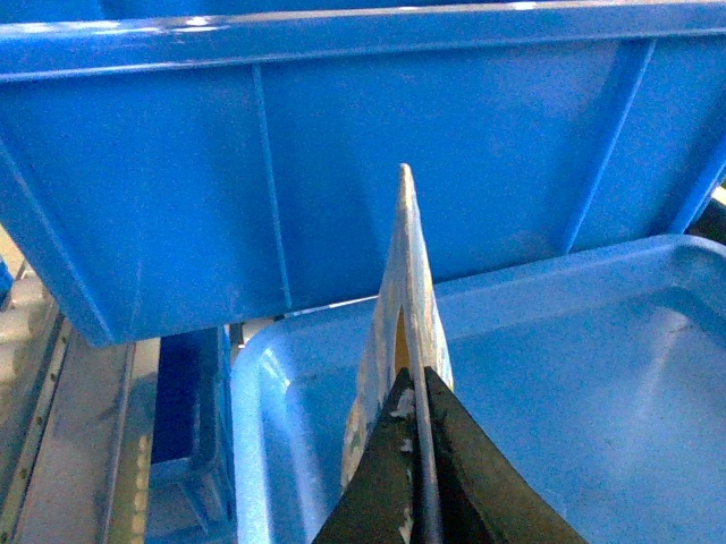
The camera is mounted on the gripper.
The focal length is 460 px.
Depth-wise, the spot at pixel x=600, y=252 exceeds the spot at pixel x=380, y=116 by 10 centimeters.
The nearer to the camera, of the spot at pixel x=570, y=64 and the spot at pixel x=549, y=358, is the spot at pixel x=570, y=64.
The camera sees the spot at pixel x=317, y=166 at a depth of 22 centimeters.
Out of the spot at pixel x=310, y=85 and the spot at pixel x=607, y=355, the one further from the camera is the spot at pixel x=607, y=355.
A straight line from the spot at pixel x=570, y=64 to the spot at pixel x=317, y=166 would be 13 centimeters long.
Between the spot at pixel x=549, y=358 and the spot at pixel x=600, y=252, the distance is 8 centimeters.
